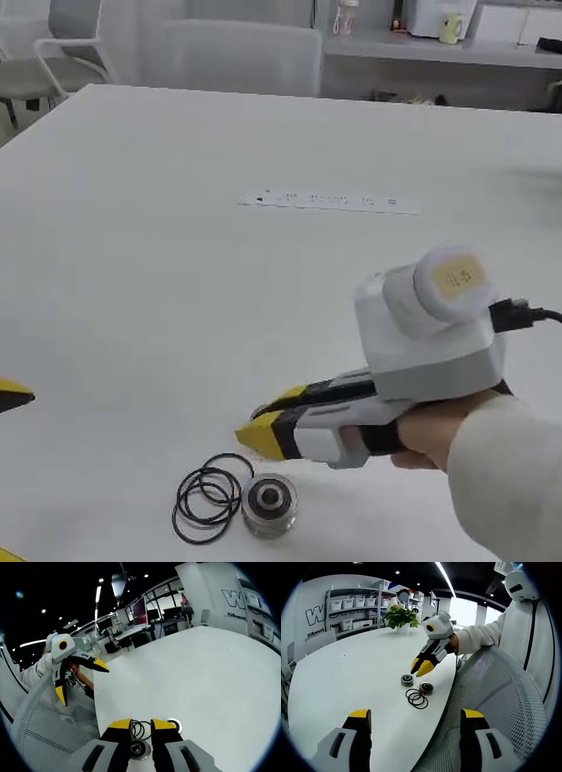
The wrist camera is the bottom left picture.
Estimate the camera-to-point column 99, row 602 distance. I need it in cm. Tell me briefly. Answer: It's 273.5cm away.
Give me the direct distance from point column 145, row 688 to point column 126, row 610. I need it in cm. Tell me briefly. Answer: It comes to 512.2cm.
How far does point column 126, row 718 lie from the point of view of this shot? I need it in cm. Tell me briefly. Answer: 19.6cm.
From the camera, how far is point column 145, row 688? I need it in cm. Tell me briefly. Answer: 26.3cm.
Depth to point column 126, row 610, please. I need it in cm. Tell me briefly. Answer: It's about 405.3cm away.
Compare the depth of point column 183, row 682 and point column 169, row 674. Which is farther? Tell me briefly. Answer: It's point column 169, row 674.
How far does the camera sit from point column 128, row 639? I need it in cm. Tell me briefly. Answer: It's 268.9cm away.
